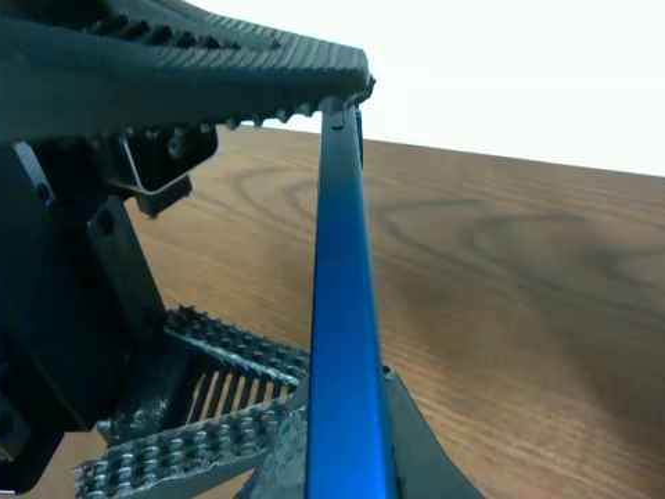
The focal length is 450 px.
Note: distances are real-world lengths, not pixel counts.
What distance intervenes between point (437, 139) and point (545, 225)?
14.7cm

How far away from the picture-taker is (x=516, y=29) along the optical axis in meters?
0.345

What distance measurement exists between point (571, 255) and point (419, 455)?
348 millimetres

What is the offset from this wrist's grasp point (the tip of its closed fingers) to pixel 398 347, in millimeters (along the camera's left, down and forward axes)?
(-51, 42, 257)

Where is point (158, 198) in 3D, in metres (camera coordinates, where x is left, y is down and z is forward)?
(0.061, -0.018, 0.159)

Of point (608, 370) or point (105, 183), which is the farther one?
point (608, 370)

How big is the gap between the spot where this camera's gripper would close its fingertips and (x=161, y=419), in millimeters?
64

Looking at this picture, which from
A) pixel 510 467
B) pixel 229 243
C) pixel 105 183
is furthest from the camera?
pixel 229 243

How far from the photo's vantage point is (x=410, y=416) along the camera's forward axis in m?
0.075

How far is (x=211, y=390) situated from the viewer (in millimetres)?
149

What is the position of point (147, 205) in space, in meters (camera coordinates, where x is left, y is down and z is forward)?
(0.064, -0.015, 0.156)

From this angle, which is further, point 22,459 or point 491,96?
point 491,96

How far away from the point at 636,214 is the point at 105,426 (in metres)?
0.405

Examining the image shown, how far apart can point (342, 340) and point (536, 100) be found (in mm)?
380

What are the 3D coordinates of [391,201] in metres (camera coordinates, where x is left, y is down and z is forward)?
(-0.059, -0.048, 0.452)

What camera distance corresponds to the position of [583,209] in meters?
0.384

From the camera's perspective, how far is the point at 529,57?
357mm

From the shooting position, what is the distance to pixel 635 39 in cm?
31.1

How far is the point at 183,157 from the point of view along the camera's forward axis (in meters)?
0.165

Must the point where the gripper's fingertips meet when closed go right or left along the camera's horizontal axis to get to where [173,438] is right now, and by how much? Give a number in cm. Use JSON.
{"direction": "left", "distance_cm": 4.5}

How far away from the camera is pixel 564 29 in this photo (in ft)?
1.078

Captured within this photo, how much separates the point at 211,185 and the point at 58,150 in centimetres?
43.3

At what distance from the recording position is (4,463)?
0.358 ft

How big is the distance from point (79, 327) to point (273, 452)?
84 millimetres

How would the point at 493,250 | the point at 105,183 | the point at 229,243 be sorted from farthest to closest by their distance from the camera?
the point at 229,243 → the point at 493,250 → the point at 105,183

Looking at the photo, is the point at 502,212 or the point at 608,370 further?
the point at 502,212

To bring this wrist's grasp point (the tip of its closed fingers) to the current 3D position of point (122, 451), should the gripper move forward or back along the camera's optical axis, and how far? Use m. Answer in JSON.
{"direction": "forward", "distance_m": 0.028}
